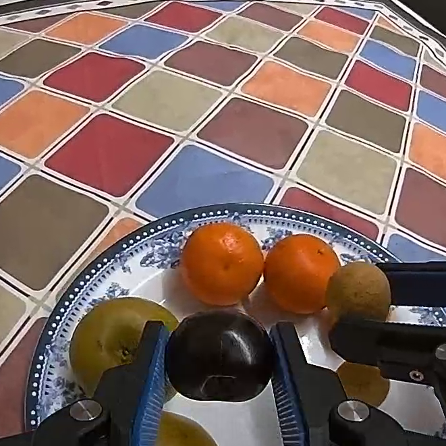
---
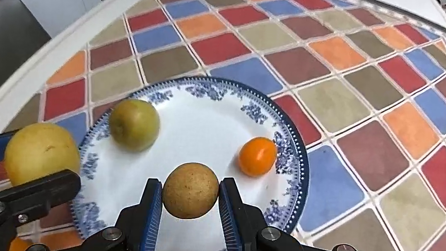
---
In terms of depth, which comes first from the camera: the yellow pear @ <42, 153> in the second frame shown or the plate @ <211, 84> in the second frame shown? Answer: the yellow pear
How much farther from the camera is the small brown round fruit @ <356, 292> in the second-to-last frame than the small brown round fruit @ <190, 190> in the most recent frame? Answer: 1.2 inches
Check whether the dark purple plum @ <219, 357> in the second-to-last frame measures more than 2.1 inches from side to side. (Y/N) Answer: N
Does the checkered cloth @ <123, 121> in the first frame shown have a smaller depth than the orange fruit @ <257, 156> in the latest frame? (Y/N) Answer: N
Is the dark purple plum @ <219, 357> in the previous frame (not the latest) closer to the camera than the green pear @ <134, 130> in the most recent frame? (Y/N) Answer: Y
